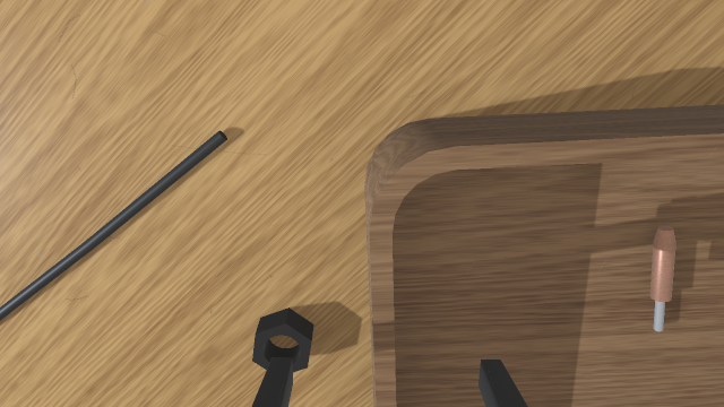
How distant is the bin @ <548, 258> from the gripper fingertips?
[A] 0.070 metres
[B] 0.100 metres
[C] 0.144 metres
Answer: B
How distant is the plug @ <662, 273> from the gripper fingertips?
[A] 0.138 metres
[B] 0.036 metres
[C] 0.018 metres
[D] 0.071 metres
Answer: A
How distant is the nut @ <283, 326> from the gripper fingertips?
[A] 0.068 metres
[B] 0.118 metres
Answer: A
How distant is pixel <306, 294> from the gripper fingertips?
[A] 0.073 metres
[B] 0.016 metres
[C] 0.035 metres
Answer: A
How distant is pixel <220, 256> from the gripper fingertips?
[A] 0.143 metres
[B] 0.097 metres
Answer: B
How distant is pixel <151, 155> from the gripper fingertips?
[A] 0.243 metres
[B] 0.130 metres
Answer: B
